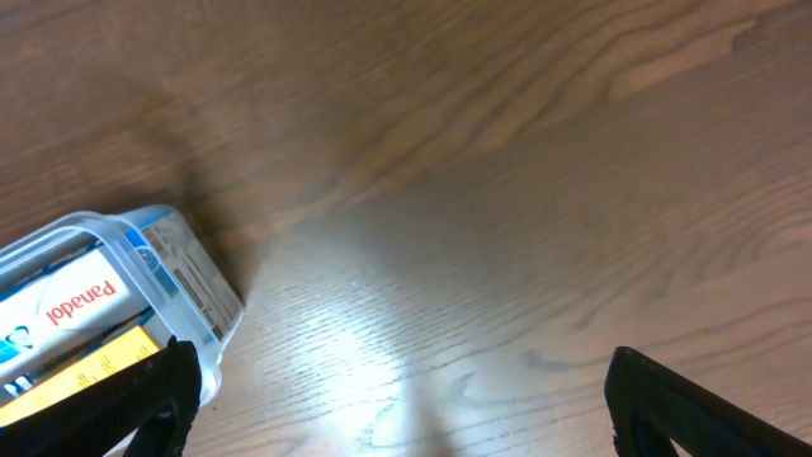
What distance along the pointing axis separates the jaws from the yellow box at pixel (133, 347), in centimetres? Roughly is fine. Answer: 12 cm.
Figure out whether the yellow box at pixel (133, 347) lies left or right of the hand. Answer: Left.
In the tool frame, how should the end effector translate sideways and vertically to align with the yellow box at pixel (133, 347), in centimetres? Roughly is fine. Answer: 16 cm left / 10 cm down.
